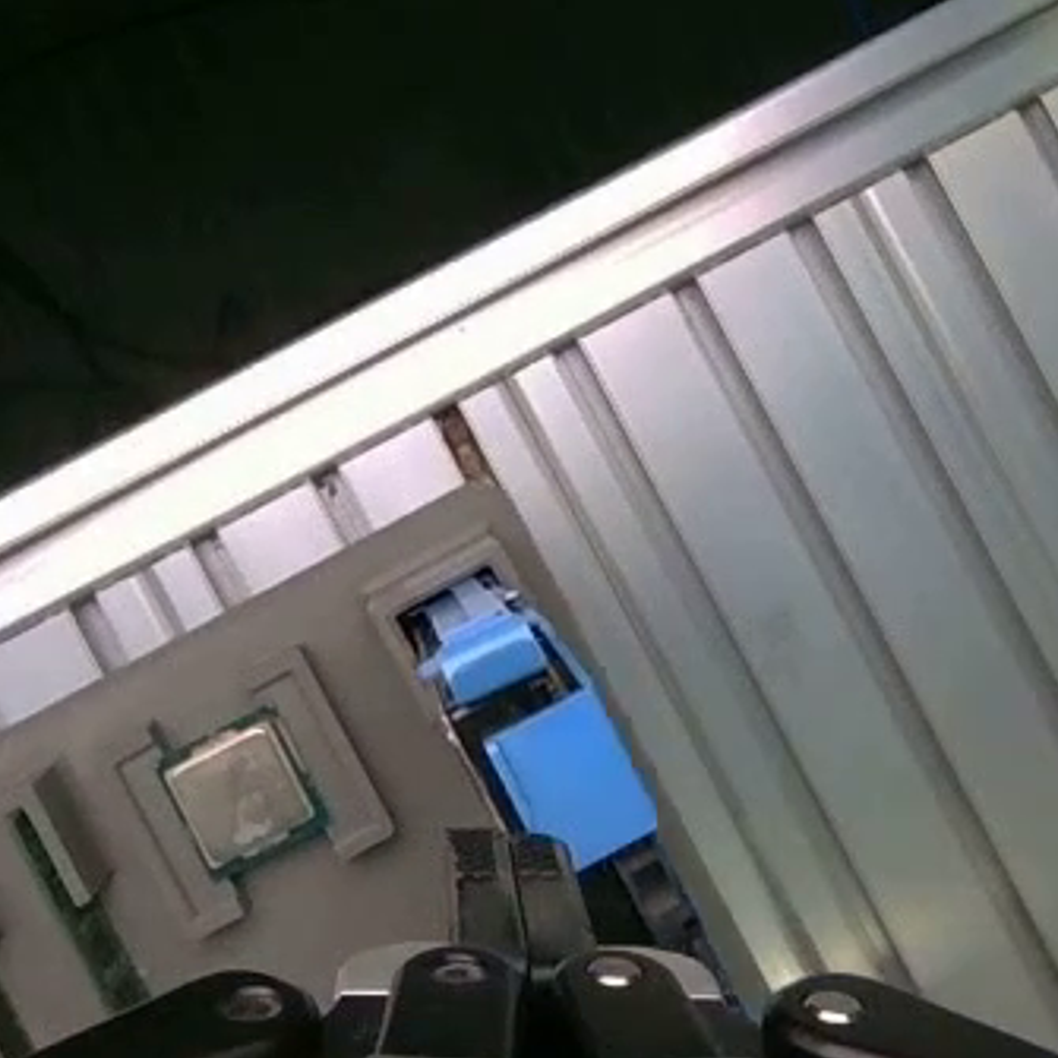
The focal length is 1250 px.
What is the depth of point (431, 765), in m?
0.352
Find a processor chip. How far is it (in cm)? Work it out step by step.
Pixel: (235, 784)
Edge pixels: (211, 736), (269, 852)
Span in the image = √((269 − 211)² + (852 − 736)²) = 130 px
True span ≈ 3.6 cm
Distance = focal length × true span / span in the image = 1250 × 3.6 / 130 = 34.6 cm
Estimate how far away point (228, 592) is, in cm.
36.5
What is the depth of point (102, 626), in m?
0.365
